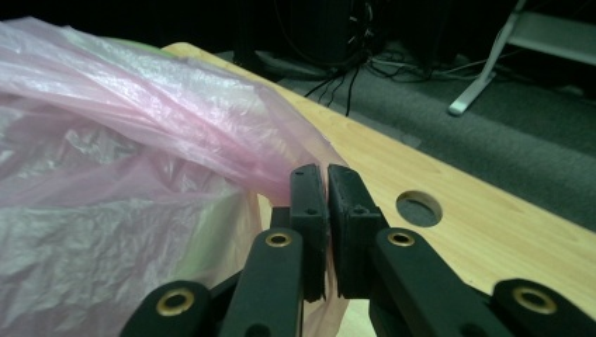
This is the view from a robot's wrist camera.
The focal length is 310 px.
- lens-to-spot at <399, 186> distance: 0.4 m
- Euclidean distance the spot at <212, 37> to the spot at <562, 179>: 1.7 m
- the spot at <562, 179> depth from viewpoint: 1.2 m
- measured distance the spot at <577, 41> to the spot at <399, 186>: 1.6 m
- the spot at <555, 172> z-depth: 1.2 m
